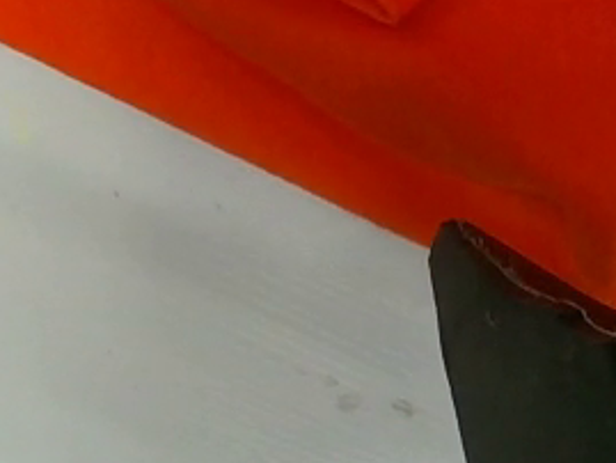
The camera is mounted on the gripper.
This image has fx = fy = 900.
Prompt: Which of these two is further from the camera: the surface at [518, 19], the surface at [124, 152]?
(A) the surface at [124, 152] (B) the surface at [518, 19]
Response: (A)

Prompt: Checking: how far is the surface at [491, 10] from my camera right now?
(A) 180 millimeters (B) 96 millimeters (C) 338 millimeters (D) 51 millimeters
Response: (A)

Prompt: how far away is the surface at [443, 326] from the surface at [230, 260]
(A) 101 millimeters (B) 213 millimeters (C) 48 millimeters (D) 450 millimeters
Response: (A)

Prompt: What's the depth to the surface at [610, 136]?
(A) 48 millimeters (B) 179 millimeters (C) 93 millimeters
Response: (B)

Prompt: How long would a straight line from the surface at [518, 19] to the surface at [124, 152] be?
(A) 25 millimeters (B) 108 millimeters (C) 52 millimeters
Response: (B)

